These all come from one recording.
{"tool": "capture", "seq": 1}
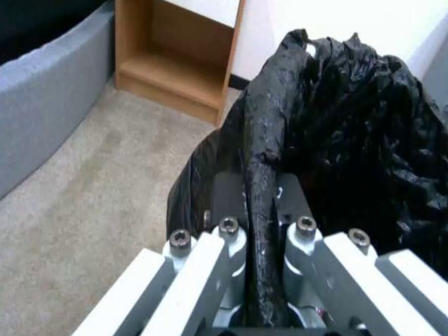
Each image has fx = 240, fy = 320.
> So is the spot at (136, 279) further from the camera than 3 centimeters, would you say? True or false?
true
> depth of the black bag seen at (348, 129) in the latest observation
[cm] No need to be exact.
19 centimeters
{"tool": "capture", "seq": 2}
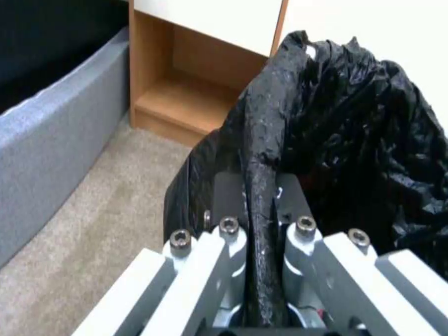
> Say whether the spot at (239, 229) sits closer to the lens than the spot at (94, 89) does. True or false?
true
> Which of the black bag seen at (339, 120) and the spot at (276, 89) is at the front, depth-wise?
the spot at (276, 89)
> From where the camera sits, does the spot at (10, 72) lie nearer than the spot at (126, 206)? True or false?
true
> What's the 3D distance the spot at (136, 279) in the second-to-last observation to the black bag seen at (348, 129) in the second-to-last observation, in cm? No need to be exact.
18 centimeters
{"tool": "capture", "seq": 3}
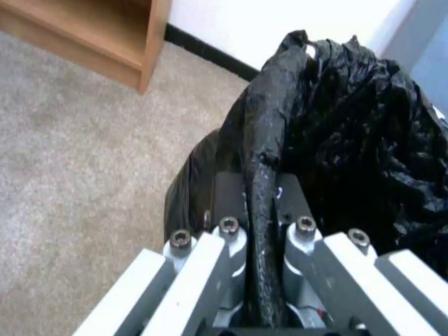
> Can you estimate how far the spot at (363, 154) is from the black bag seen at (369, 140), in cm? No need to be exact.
1 centimeter
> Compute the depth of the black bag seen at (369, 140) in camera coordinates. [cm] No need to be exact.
21 centimeters
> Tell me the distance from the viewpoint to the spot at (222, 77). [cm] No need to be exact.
94 centimeters
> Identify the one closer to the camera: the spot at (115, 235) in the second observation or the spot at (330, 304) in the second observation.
the spot at (330, 304) in the second observation
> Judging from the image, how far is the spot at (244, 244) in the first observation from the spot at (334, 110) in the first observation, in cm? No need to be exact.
13 centimeters
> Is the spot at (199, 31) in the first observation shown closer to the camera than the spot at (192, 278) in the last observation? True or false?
false
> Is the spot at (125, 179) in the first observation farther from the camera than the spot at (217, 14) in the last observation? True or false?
false
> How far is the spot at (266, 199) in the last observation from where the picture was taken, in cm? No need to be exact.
10 centimeters
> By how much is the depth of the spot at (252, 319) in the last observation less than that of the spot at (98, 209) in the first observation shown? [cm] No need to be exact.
48 centimeters
